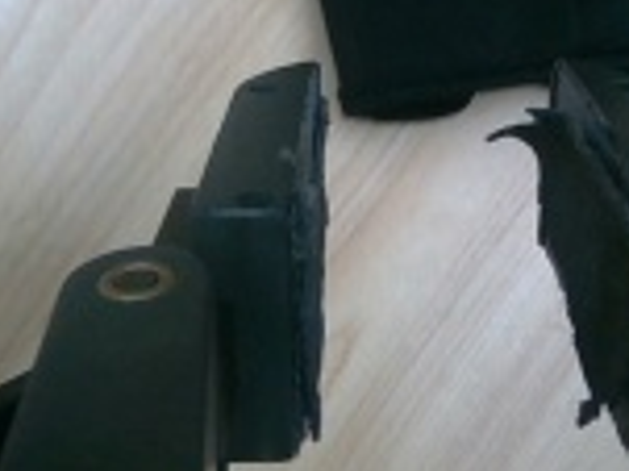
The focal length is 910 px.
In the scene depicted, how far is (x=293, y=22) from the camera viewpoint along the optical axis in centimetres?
18.6

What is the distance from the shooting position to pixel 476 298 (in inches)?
7.34

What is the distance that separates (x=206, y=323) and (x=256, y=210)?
0.013 meters

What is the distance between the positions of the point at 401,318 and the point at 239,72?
60 millimetres

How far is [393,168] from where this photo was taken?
0.611 ft

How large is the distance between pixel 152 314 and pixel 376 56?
10.7cm

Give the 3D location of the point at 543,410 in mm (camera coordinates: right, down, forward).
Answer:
(47, 36, 187)

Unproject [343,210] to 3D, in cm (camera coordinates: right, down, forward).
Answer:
(0.6, -0.5, 18.5)

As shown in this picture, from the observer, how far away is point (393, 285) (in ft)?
0.607

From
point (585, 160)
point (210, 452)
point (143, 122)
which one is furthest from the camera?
point (143, 122)

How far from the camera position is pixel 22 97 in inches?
7.15

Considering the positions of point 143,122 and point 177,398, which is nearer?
point 177,398

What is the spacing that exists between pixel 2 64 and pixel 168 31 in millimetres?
33

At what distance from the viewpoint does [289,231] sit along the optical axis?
83 millimetres

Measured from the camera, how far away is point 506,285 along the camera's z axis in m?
0.187

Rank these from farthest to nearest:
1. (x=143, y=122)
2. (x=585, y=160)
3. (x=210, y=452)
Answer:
(x=143, y=122) → (x=585, y=160) → (x=210, y=452)

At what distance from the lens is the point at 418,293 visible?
0.186 meters

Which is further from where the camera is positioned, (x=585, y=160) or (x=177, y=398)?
(x=585, y=160)

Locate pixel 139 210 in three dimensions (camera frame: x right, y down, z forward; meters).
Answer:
(-0.034, -0.005, 0.182)

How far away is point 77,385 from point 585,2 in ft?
0.452

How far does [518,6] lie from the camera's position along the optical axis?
17.1 cm

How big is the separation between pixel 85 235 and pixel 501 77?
8.7cm
